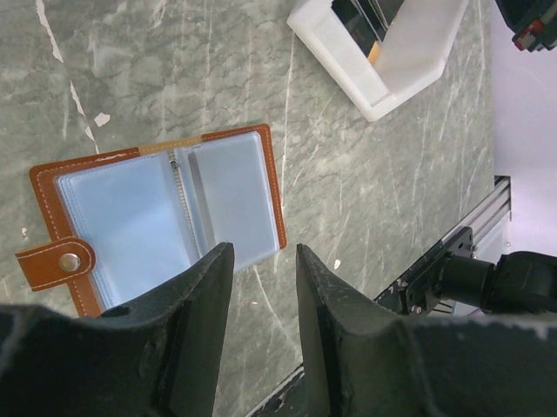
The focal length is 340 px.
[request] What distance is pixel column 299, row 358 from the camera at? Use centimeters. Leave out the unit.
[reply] 32.5
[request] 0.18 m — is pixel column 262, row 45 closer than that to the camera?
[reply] no
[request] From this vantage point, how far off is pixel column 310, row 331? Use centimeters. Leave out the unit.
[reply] 9.0
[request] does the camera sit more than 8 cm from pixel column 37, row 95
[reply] yes
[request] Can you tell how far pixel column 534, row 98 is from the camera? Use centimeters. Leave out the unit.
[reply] 56.5
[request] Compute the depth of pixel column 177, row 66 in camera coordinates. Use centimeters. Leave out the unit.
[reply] 21.9
